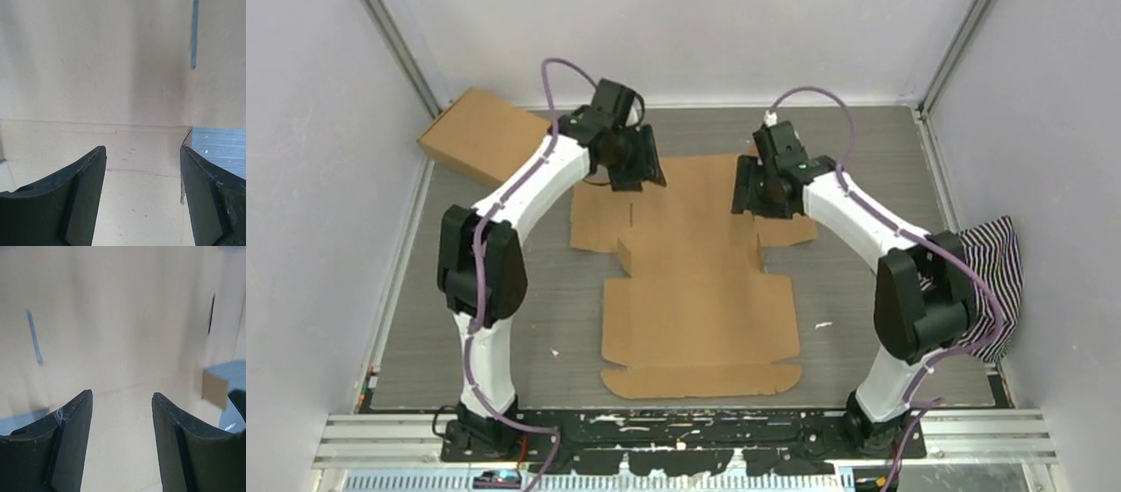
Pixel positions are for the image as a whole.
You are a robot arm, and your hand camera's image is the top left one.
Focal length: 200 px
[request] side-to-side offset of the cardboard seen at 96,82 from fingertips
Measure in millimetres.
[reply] 50 mm left
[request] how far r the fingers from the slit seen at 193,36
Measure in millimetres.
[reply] 115 mm
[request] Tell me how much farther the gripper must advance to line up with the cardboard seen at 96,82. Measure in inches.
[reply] 3.7 in
